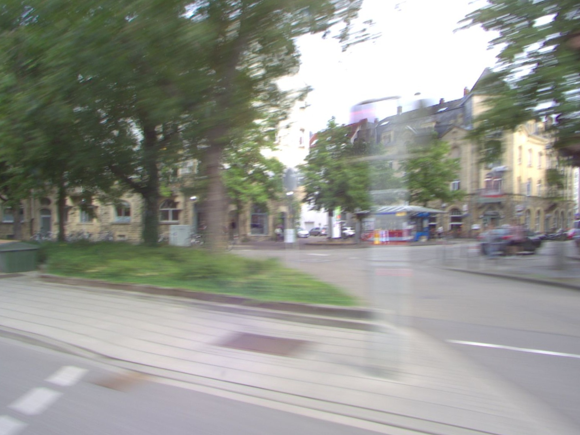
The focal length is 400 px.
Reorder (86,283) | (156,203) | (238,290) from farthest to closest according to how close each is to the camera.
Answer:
(156,203) → (86,283) → (238,290)

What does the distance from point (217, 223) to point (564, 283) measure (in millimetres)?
8830

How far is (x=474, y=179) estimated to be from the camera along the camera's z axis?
162 ft

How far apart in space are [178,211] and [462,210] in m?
34.4

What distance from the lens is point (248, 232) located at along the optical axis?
35.6 metres

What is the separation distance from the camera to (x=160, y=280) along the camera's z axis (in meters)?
8.26

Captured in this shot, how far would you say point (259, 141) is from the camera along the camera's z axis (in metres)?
8.97

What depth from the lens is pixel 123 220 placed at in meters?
36.8

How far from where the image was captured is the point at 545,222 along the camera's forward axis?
57001 millimetres

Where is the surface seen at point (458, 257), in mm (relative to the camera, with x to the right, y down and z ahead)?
(8368, 1904, 19909)

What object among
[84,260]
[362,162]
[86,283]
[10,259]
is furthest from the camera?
[10,259]

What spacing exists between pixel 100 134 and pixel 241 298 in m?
8.52

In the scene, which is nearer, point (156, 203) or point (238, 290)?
point (238, 290)

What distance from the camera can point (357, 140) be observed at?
13.5ft

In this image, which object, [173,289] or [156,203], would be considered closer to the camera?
[173,289]

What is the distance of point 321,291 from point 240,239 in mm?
22554

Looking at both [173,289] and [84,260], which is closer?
[173,289]

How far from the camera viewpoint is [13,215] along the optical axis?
39.2m

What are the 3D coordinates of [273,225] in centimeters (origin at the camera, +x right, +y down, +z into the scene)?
(-161, 80, 3755)

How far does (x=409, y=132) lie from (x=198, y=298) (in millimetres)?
5031

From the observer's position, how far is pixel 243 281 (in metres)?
7.45

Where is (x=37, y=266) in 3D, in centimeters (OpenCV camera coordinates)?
(-785, 146, 1217)

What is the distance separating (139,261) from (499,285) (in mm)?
9170
